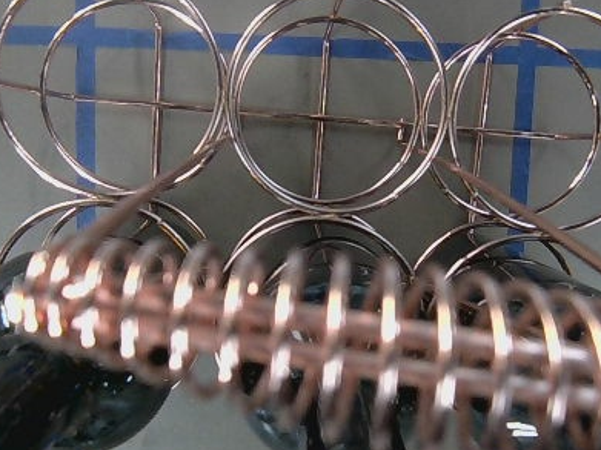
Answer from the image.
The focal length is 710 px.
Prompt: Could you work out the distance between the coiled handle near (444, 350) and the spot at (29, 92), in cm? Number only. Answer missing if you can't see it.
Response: 30.2

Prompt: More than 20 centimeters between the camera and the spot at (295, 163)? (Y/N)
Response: Y

